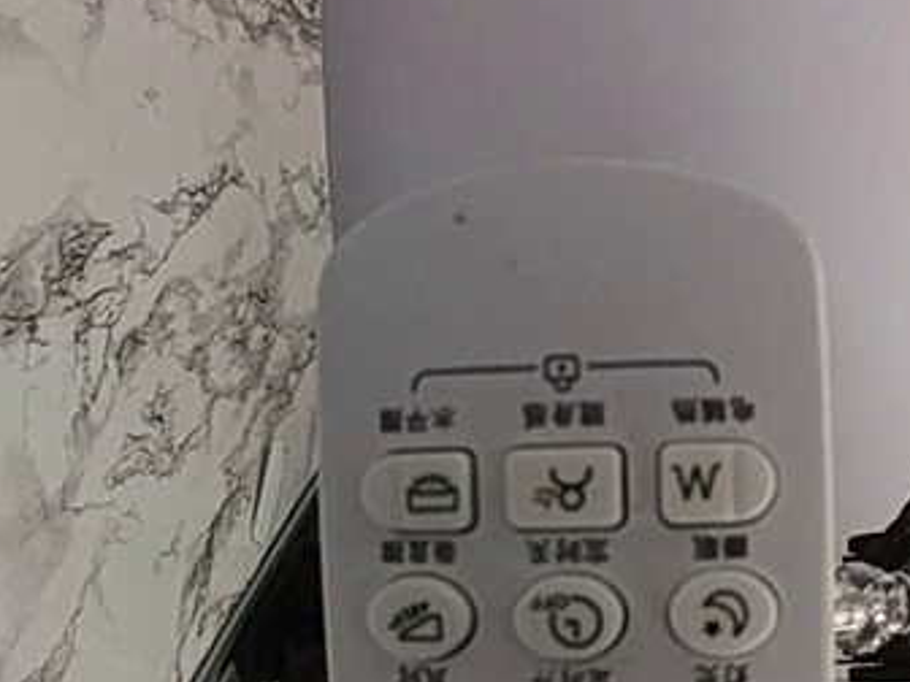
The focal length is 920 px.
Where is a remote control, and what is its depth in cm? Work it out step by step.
Location: (575, 461)
Opposite edges: (329, 621), (827, 621)
Size in pixels = 827 - 329 = 498 px
Actual size ≈ 4.4 cm
Depth = focal length × actual size / size in pixels = 920 × 4.4 / 498 = 8.1 cm
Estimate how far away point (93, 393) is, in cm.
31.7
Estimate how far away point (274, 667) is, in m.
0.48
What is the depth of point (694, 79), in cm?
60.6
